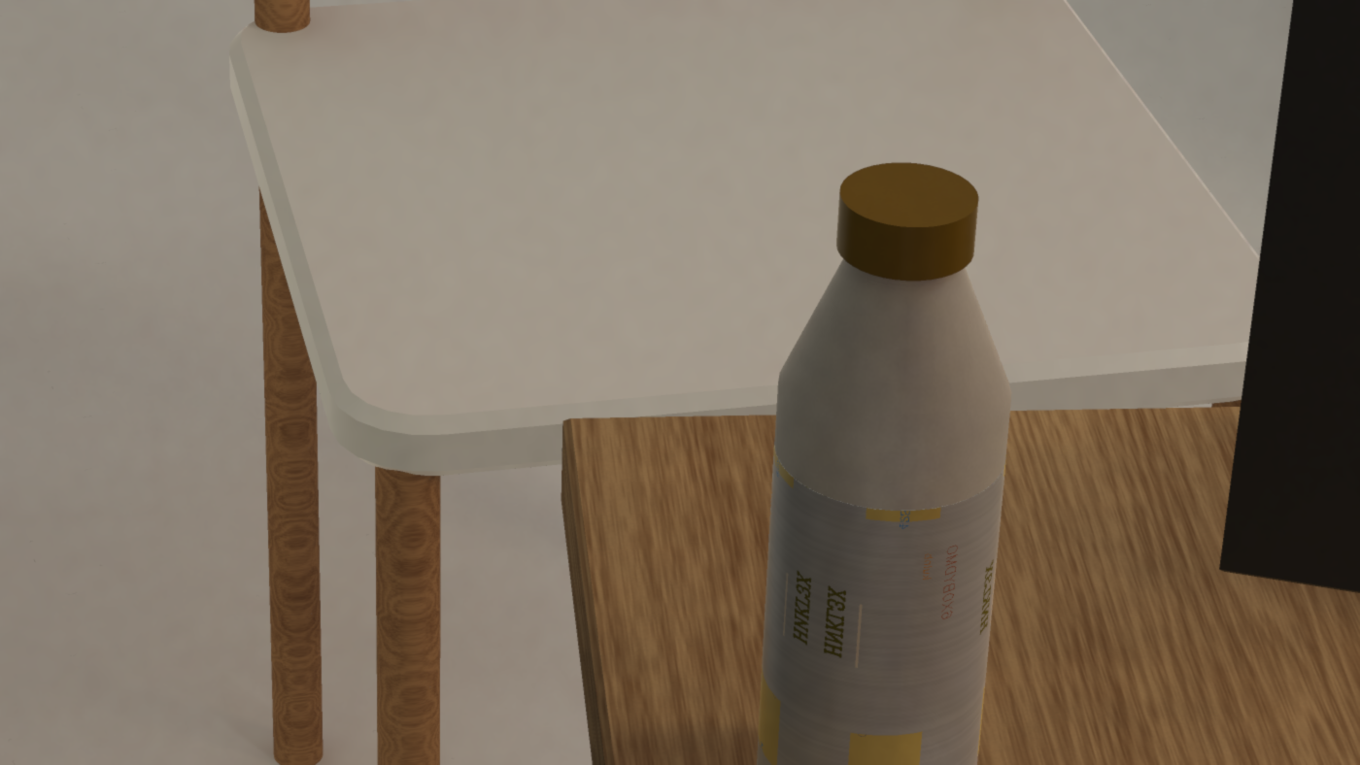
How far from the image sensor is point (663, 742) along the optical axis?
897 mm

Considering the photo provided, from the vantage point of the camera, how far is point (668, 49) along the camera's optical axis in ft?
6.16

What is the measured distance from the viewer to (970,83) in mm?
1857

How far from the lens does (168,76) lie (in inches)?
112.97

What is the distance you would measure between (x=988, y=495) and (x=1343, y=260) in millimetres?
116

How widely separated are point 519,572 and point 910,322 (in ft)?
4.94

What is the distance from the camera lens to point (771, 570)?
0.84 metres

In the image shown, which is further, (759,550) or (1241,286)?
(1241,286)

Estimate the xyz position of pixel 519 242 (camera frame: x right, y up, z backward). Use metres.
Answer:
(-0.073, 0.064, -1.698)

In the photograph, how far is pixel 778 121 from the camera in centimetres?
181.2

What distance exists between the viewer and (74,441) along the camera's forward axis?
94.78 inches

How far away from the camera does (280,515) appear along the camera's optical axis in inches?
79.82

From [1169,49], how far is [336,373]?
150.2 cm

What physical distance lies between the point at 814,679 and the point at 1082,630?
12.5 cm

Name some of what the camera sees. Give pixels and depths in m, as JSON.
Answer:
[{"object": "bottle", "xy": [886, 491], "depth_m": 0.811}]

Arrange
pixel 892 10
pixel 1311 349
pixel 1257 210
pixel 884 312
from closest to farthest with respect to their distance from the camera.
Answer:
pixel 1311 349 < pixel 884 312 < pixel 892 10 < pixel 1257 210

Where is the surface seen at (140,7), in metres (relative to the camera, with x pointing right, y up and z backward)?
(-0.431, 0.300, -2.975)

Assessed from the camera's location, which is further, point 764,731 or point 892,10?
point 892,10
